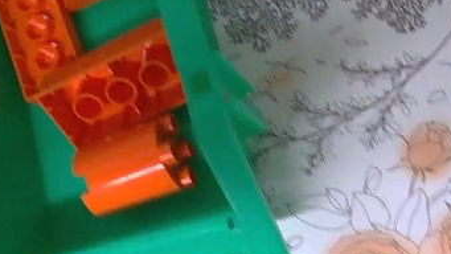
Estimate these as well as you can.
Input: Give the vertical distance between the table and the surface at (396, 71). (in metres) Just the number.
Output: 0.000
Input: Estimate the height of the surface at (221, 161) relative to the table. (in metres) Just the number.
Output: 0.071
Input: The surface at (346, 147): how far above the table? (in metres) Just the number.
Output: 0.000
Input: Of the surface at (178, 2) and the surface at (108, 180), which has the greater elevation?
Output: surface at (178, 2)
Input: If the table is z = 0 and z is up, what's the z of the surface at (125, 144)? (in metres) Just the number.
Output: 0.032
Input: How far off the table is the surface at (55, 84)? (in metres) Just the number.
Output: 0.036
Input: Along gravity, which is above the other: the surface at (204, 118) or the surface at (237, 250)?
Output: surface at (204, 118)
